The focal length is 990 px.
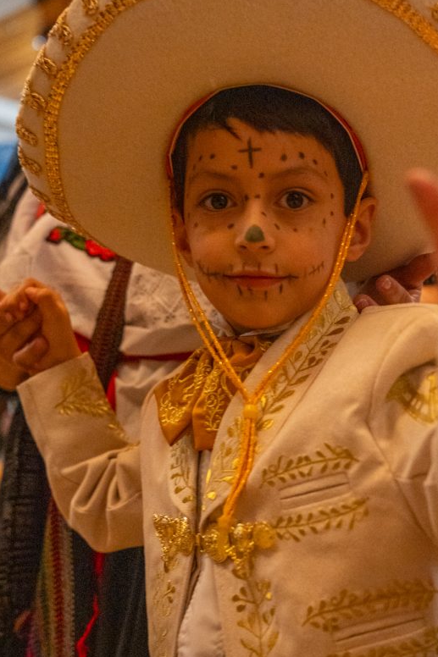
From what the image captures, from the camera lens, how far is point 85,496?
3.62ft

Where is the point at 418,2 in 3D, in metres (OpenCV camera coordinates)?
(0.18, -0.29, 0.89)

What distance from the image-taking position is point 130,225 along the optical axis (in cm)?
119

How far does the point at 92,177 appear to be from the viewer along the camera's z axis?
114cm

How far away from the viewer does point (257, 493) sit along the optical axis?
2.89ft

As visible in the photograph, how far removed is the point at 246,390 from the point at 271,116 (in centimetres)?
27

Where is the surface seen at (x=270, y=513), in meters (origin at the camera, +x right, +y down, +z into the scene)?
(0.05, 0.16, 0.87)

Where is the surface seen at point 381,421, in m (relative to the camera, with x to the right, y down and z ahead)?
(0.14, 0.08, 0.85)

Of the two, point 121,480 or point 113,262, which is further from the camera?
point 113,262

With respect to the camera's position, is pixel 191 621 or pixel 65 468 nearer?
pixel 191 621

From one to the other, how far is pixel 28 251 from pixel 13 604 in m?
0.47

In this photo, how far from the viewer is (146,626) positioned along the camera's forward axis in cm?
117

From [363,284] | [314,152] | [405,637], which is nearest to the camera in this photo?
[405,637]

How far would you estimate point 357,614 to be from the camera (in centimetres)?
83

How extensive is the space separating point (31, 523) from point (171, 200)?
486mm

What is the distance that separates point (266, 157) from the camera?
95 cm

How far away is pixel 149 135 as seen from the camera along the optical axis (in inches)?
43.4

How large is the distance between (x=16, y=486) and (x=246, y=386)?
50 centimetres

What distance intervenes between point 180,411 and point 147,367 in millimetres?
287

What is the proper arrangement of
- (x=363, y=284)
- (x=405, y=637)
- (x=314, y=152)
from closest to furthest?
(x=405, y=637)
(x=314, y=152)
(x=363, y=284)

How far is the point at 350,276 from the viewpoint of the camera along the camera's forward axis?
1.17 meters

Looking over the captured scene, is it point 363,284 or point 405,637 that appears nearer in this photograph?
point 405,637

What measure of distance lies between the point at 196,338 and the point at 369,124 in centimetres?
37
